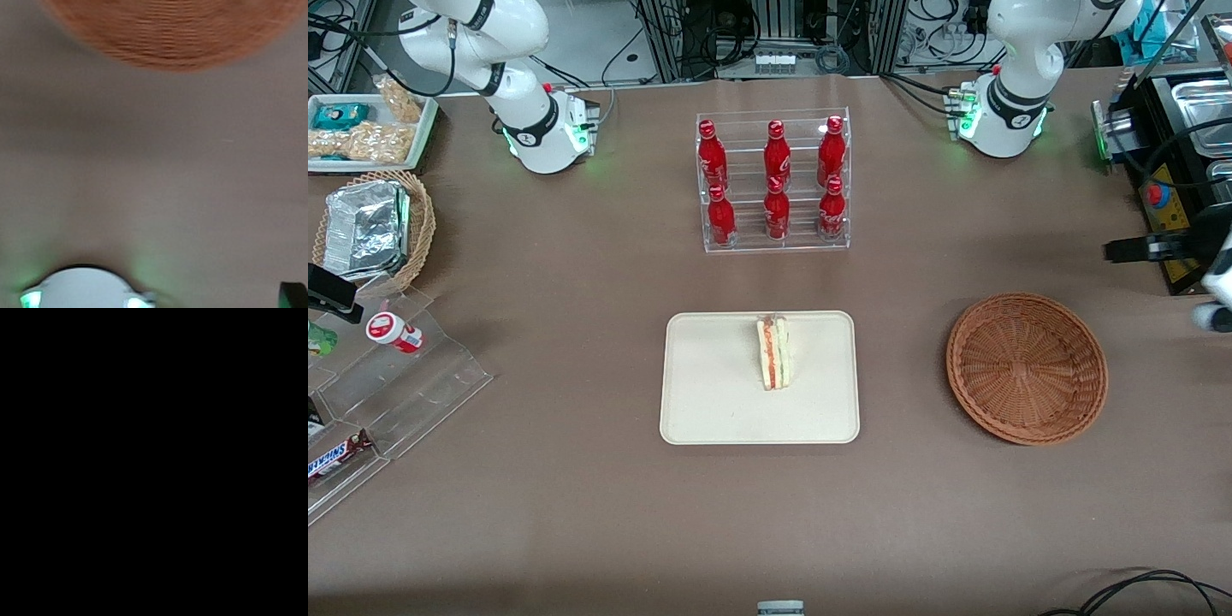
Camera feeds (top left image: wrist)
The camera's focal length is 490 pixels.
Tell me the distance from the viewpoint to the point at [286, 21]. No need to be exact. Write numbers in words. Forty-seven centimetres.
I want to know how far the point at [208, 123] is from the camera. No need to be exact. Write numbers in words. Sixty-one centimetres.
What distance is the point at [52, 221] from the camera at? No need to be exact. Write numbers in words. Seventy centimetres.
